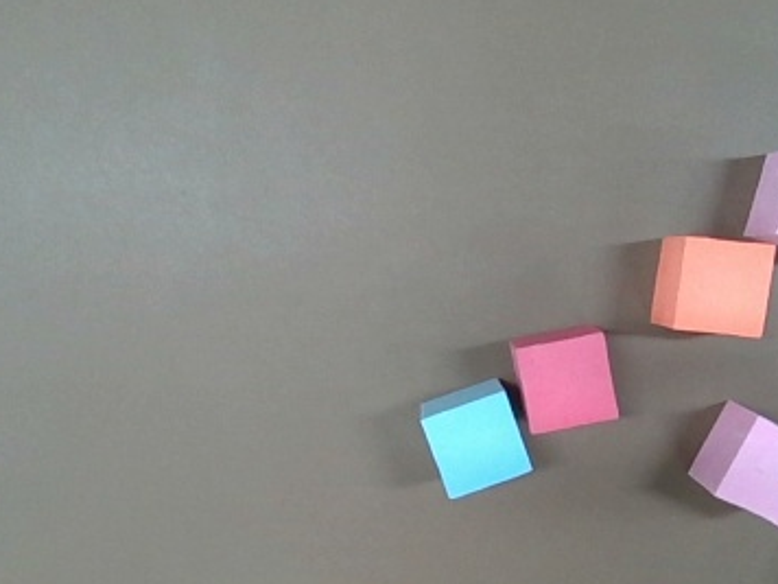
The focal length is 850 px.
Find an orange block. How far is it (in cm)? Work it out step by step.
Position in the image: (713, 283)
Endpoints: (657, 280), (770, 291)
Size in pixels = √((770 - 657)² + (291 - 280)²) = 114 px
Actual size ≈ 7.4 cm
Depth = focal length · actual size / size in pixels = 850 · 7.4 / 114 = 55.2 cm
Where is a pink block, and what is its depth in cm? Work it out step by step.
Position in the image: (562, 366)
Endpoints: (555, 331), (574, 425)
Size in pixels = √((574 - 555)² + (425 - 331)²) = 96 px
Actual size ≈ 6.4 cm
Depth = focal length · actual size / size in pixels = 850 · 6.4 / 96 = 56.7 cm
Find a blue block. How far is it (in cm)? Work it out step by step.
Position in the image: (470, 425)
Endpoints: (459, 392), (490, 486)
Size in pixels = √((490 - 459)² + (486 - 392)²) = 99 px
Actual size ≈ 6.7 cm
Depth = focal length · actual size / size in pixels = 850 · 6.7 / 99 = 57.5 cm
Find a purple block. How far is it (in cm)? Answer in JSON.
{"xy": [757, 464], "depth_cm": 57.6}
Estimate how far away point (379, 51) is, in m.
0.591
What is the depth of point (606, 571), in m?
0.649
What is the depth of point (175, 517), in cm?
63.9
